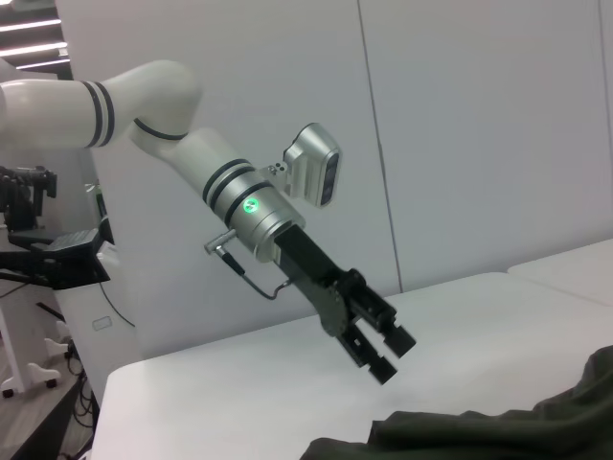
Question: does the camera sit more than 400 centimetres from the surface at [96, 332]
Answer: No

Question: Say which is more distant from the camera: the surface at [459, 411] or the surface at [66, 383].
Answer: The surface at [66, 383]

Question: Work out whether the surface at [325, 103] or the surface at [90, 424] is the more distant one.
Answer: The surface at [90, 424]

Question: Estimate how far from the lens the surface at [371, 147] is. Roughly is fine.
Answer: 84 centimetres

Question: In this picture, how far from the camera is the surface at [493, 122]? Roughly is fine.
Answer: 89 centimetres

